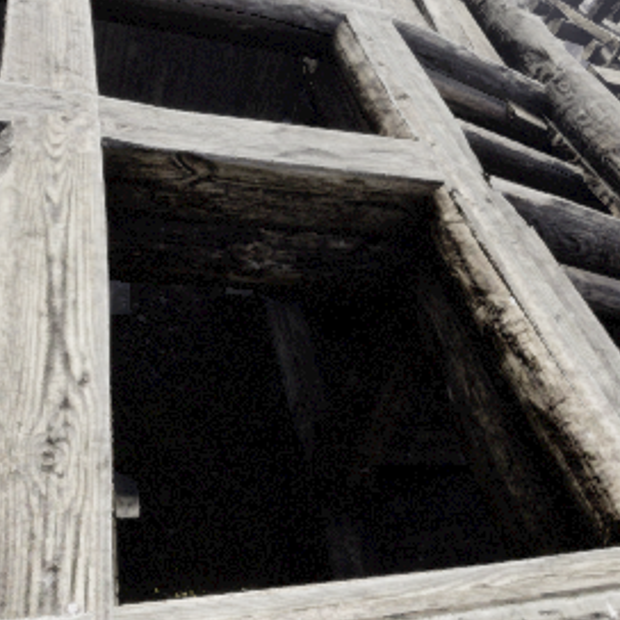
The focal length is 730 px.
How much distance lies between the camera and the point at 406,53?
4.97 meters

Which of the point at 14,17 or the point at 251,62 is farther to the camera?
the point at 251,62

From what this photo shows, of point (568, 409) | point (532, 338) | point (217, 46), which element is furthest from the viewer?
point (217, 46)

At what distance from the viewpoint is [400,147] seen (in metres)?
3.94

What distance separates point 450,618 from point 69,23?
3.46 metres

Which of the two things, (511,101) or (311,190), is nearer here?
(311,190)

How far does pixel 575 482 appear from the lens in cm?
271

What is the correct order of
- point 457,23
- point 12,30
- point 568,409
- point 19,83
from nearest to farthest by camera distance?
point 568,409, point 19,83, point 12,30, point 457,23

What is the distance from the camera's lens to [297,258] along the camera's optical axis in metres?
3.84

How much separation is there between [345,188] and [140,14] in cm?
217

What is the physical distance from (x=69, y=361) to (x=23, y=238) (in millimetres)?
608

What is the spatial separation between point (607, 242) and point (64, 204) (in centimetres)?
309

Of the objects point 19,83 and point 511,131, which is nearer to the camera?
point 19,83

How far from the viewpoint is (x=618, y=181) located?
5.37m

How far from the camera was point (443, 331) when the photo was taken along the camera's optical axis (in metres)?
3.72

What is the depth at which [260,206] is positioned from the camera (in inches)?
143

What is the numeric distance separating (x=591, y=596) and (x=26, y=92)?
299 cm

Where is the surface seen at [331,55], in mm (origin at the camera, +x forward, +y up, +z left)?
(5264, 1865, -167)

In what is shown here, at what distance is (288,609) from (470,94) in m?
4.88

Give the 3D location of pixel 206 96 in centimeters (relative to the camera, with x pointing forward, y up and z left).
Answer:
(817, 241, 115)

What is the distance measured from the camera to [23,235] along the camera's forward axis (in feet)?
8.56

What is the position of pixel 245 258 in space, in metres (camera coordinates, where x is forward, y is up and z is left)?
(3.74, 0.27, 0.32)

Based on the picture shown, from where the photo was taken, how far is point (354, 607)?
1902 mm
